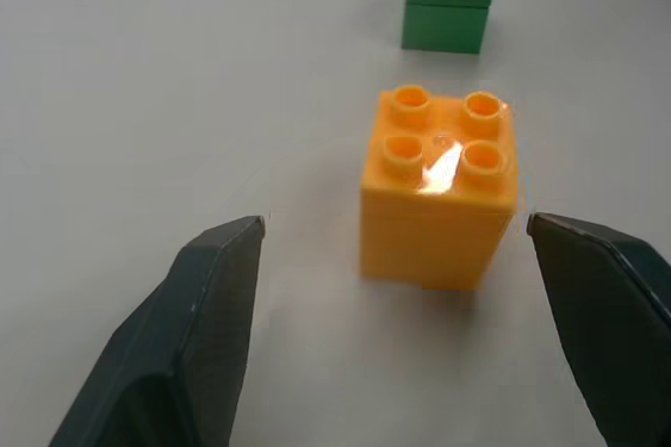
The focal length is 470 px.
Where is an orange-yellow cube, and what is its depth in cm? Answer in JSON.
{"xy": [439, 179], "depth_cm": 9.4}
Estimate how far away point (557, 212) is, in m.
0.127
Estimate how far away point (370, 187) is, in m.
0.094
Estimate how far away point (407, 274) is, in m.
0.113
